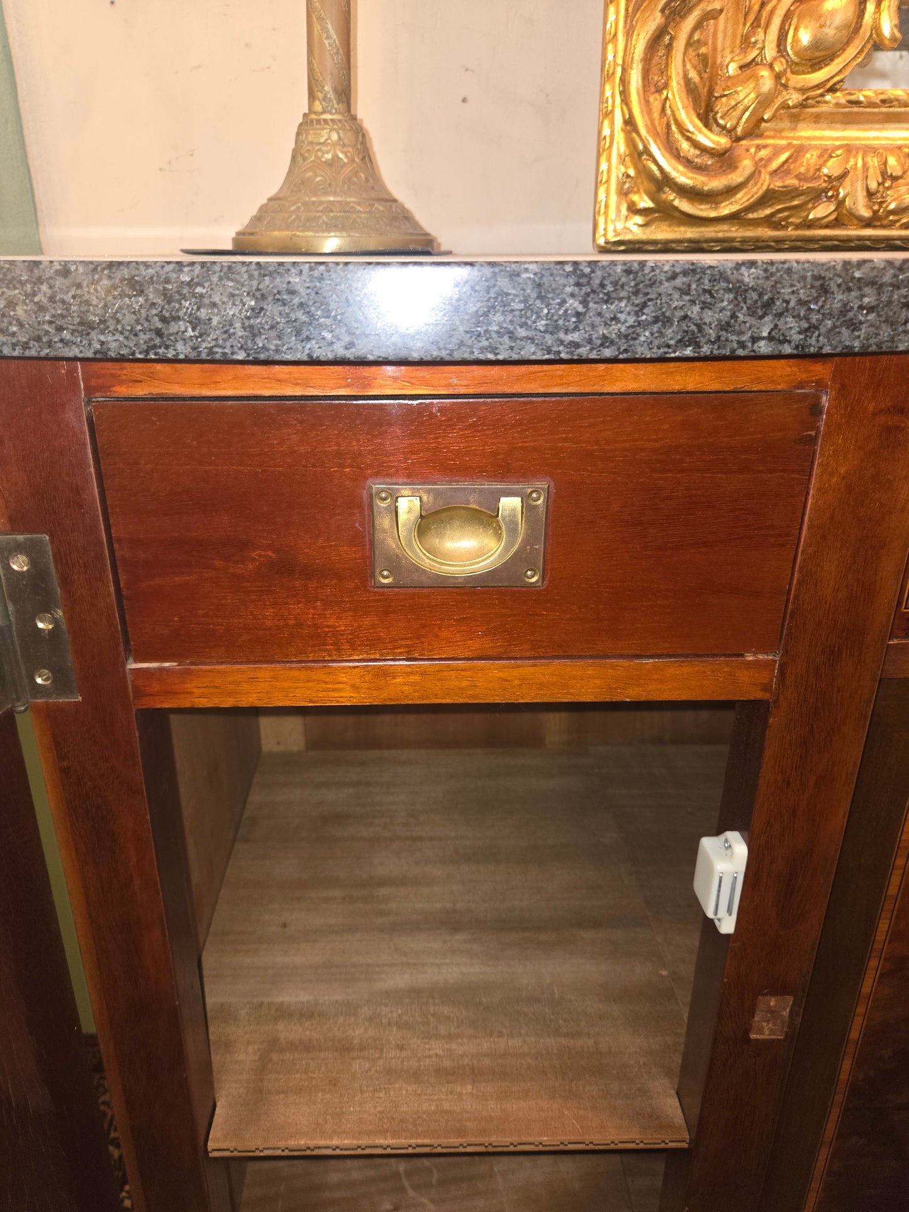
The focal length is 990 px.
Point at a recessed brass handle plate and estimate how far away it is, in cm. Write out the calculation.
Pixel: (458, 534)
Edges: (372, 536), (545, 532)
Apparent size = √((545 - 372)² + (536 - 532)²) = 173 px
Real size ≈ 8.3 cm
Depth = focal length · real size / apparent size = 990 · 8.3 / 173 = 47.5 cm
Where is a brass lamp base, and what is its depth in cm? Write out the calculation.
Pixel: (333, 200)
Edges: (273, 195), (438, 241)
Apparent size = √((438 - 273)² + (241 - 195)²) = 171 px
Real size ≈ 10.5 cm
Depth = focal length · real size / apparent size = 990 · 10.5 / 171 = 60.8 cm
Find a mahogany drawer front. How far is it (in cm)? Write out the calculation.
Pixel: (304, 525)
Edges: (111, 525), (801, 513)
Apparent size = √((801 - 111)² + (525 - 513)²) = 690 px
Real size ≈ 32.8 cm
Depth = focal length · real size / apparent size = 990 · 32.8 / 690 = 47.1 cm
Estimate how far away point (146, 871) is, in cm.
53.0
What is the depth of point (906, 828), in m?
0.537
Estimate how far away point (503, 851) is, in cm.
87.3
